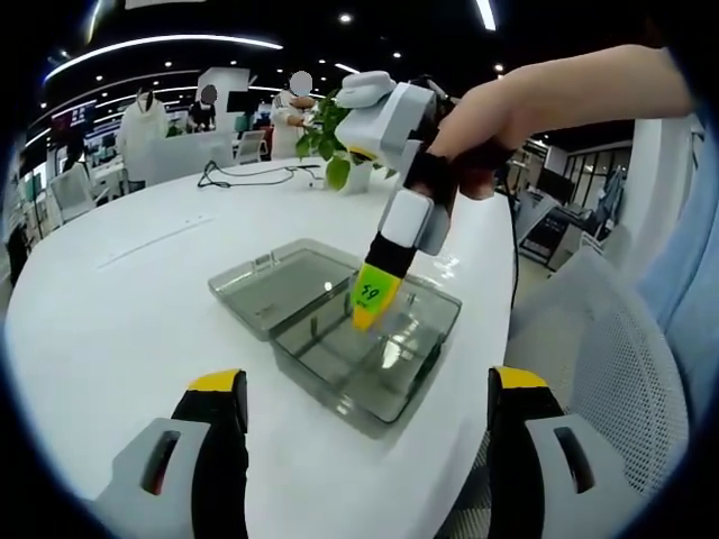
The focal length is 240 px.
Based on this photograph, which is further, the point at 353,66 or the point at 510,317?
the point at 353,66

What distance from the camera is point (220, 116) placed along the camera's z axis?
2.658m

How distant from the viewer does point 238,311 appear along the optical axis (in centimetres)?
20.2

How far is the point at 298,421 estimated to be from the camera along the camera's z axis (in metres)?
0.151

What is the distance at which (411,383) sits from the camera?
0.197 metres

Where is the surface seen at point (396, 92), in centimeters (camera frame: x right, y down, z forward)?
(2.2, -12.5, 13.4)

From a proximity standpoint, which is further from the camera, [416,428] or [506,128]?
[416,428]

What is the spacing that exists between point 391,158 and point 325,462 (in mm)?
228

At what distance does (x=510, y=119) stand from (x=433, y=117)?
58 mm

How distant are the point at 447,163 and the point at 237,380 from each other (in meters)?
0.171

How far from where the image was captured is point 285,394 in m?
0.169

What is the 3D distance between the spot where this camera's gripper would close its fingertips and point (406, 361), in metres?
0.115

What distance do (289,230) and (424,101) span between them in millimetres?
347

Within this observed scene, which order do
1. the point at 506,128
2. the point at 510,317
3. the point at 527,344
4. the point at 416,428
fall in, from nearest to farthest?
the point at 506,128, the point at 416,428, the point at 527,344, the point at 510,317

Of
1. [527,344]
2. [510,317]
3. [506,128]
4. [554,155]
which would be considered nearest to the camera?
[506,128]

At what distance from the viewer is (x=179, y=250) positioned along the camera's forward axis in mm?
308

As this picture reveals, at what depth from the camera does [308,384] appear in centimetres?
18.2

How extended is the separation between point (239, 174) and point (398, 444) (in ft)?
3.159

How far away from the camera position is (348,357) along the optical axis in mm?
214

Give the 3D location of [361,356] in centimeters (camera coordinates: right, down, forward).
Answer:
(-0.4, 8.5, 21.7)

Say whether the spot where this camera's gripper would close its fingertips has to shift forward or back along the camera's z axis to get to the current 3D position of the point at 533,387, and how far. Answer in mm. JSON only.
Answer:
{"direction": "back", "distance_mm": 42}

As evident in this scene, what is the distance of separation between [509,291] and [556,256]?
114.55 inches

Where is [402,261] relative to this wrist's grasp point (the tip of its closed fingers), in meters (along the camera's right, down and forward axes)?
(0.023, -0.063, 0.052)

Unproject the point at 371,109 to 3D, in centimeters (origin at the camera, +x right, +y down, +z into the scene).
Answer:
(0.4, -11.7, 14.7)

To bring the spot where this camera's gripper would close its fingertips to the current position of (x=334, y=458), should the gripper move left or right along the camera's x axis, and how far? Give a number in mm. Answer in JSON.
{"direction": "left", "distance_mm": 26}

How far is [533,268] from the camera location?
91.96 inches
